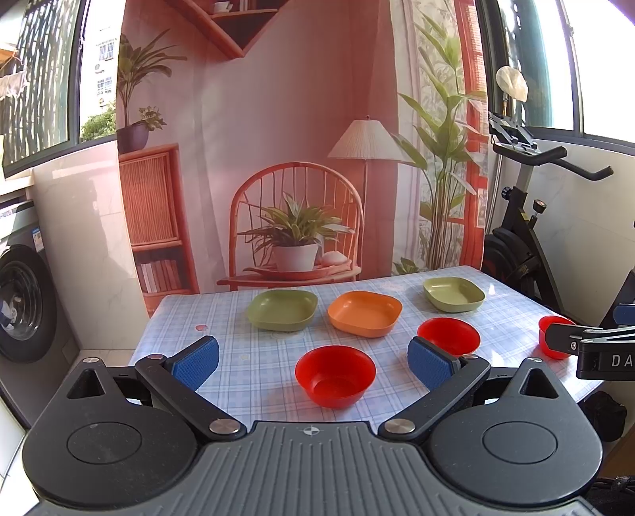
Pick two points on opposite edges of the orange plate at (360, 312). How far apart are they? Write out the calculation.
Physical size ≈ 14.6 cm
Edge pixels: (330, 305), (396, 321)
Apparent size = √((396 - 330)² + (321 - 305)²) = 68 px
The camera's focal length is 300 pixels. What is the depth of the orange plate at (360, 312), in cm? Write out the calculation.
Depth = focal length · physical size / apparent size = 300 · 14.6 / 68 = 64.4 cm
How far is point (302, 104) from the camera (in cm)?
76.0
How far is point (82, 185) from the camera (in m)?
0.978
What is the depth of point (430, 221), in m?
0.972
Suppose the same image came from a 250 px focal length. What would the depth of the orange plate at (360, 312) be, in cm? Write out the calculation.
Depth = focal length · physical size / apparent size = 250 · 14.6 / 68 = 53.7 cm
